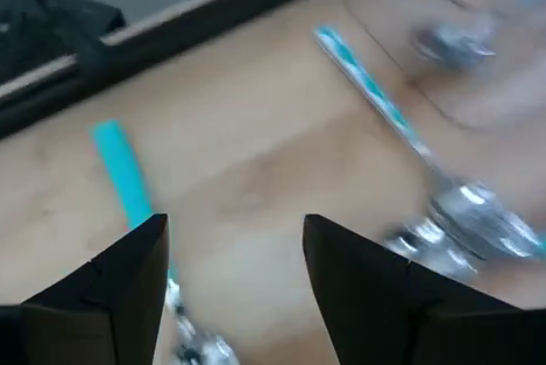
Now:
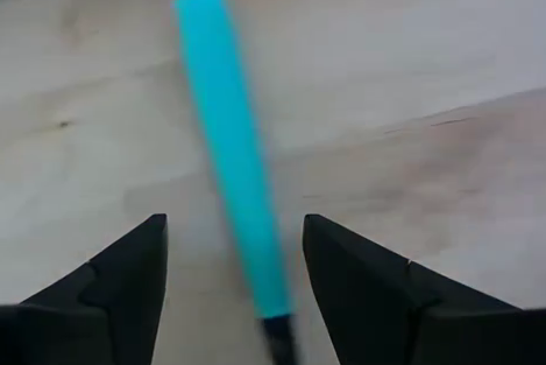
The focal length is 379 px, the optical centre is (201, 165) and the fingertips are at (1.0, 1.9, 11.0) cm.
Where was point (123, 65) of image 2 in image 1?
[72, 172]
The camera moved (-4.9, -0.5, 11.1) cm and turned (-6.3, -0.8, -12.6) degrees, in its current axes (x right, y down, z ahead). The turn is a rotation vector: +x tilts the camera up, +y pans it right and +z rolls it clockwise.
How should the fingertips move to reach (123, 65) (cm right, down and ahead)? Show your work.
Match in image 1: (72, 172)
Lens distortion: small
Without the rotation = (72, 172) rotated by (6.3, 0.8, 12.6) degrees = (83, 103)
Disparity in x = 83 − 123 = -40 px
Pixels from centre = 83 − 201 = -118 px
Depth = (focal length × move right − pixels from centre × move ahead) ÷ disparity = (379 × (-4.9) − (-118) × 11.1) ÷ (-40) = (-1857.1 − (-1309.8)) ÷ (-40) = -547.3 ÷ (-40) = 13.7 cm
Right of the camera = (x − centre x) × depth ÷ focal length = (123 − 201) × 13.7 ÷ 379 = -2.8 cm
Down from the camera = (y − centre y) × depth ÷ focal length = (65 − 165) × 13.7 ÷ 379 = -3.6 cm
From the fingertips = (right, down, depth) − fingertips = (-2.8, -3.6, 13.7) − (1.0, 1.9, 11.0) = (-3.8, -5.5, 2.7) cm
Is that point where the fingertips would close? no
